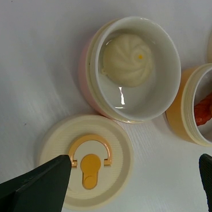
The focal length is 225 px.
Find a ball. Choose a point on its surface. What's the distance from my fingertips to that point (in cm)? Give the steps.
Where the fingertips would meet: at (132, 160), depth ≈ 14.9 cm
Ball: at (126, 53), depth ≈ 23.5 cm
Forward = object depth − fingertip depth = 23.5 − 14.9 = 8.6 cm
Right of the fingertips ≈ -0.6 cm
Down from the fingertips ≈ -10.1 cm
Straight-line distance = √(forward² + right² + down²) = √(8.6² + (-0.6)² + (-10.1)²) = 13.3 cm
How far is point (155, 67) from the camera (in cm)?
27.8
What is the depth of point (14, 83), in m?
0.230
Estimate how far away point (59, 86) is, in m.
0.252
